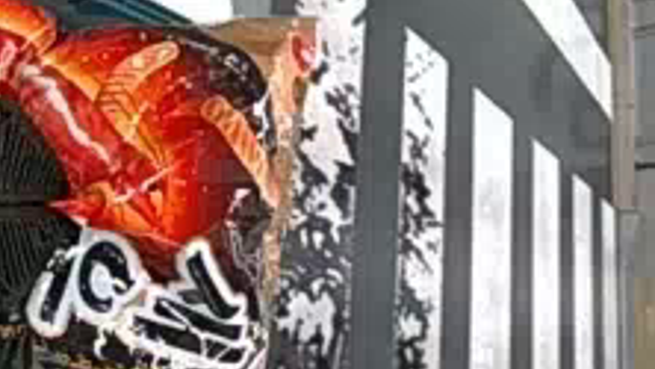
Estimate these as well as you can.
What's the range from the camera to the spot at pixel (635, 78) in cm?
Answer:
672 cm
What's the range from the camera to the spot at pixel (461, 149) in cm?
Answer:
305 cm
What's the range from the camera to the spot at pixel (308, 299) in cm?
Answer:
195 cm
What's the range from the camera to the spot at pixel (449, 146) in cm?
Answer:
294 cm
What's the range from the camera to the spot at pixel (547, 205) in cm?
Answer:
417 cm
What's the range from the camera to the spot at pixel (488, 152) in cm?
Answer:
334 cm
How far does the spot at pixel (647, 302) lie from the point of view of this shot in cm?
Answer:
656 cm
Could you tell me how far apart the spot at pixel (635, 78) and the spot at pixel (647, 302) really are in cm?
Answer:
224 cm
